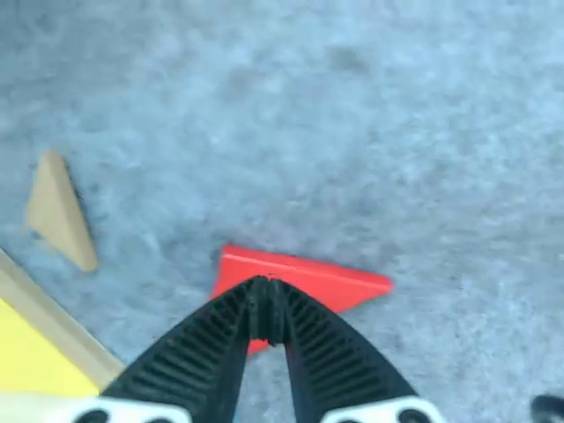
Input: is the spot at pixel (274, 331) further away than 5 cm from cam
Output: yes
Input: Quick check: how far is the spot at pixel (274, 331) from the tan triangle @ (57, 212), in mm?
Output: About 109 mm, straight-line.
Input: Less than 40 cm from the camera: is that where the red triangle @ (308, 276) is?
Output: yes
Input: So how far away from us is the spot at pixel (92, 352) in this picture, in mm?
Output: It's 178 mm away.
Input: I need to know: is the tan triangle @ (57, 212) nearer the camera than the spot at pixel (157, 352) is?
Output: no
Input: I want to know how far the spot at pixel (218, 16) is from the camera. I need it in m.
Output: Somewhere near 0.145 m.
